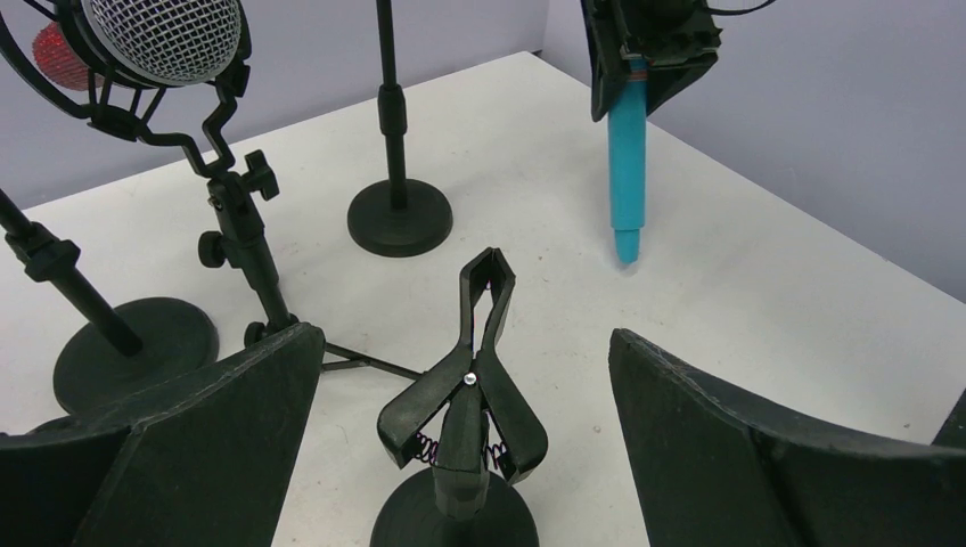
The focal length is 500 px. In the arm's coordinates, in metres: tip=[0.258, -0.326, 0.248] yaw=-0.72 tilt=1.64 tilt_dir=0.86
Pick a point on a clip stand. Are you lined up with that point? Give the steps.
Clip stand: pixel (473, 376)
Where the gripper would land if lowered vertically: (461, 359)
Gap right in the image ≈ 0.005 m
Gap up in the image ≈ -0.005 m
Image right, in the arm's axes = (cos(yaw), sin(yaw)) = (cos(-0.72), sin(-0.72)) = (0.752, -0.659)
Image up, in the arm's axes = (-sin(yaw), cos(yaw)) = (0.659, 0.752)
Move = gap right · image right + gap up · image up = 0.005 · (0.752, -0.659) + (-0.005) · (0.659, 0.752) = (0.000, -0.007) m
Target = tip + move = (0.258, -0.326) + (0.000, -0.007) = (0.258, -0.333) m
Length of the move = √(0.000² + (-0.007)²) = 0.007 m
Lined up (within 0.02 m)? 0.007 < 0.02, so yes
